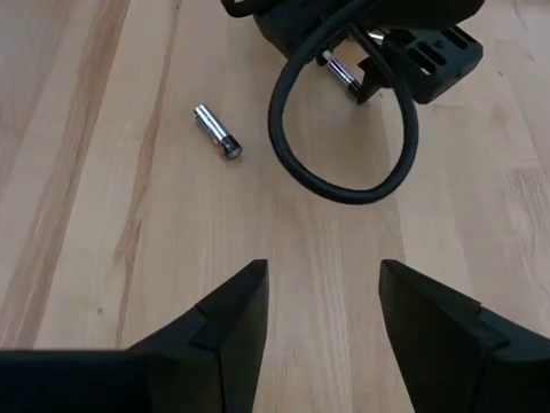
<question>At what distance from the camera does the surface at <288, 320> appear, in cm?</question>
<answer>Approximately 23.8cm.</answer>
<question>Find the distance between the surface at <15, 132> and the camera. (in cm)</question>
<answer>Close to 28.4cm.</answer>
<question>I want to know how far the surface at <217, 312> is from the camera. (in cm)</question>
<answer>Approximately 7.2cm.</answer>
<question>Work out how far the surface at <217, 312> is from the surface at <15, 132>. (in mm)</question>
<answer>About 290mm, straight-line.</answer>
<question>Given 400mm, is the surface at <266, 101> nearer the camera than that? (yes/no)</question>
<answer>Yes.</answer>
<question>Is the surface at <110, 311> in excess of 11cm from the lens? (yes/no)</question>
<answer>Yes.</answer>
